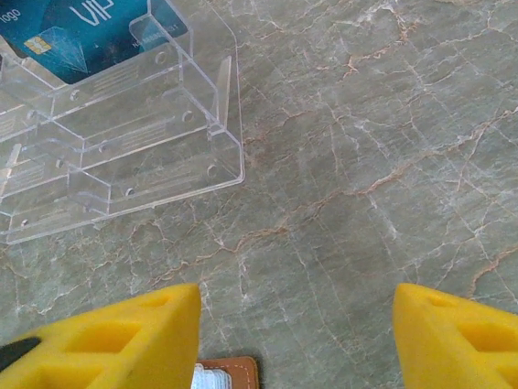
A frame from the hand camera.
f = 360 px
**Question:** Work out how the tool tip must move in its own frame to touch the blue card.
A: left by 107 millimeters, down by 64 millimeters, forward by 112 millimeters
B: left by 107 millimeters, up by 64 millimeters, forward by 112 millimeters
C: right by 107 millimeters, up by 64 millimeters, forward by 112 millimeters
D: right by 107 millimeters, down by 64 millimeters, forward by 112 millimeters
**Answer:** B: left by 107 millimeters, up by 64 millimeters, forward by 112 millimeters

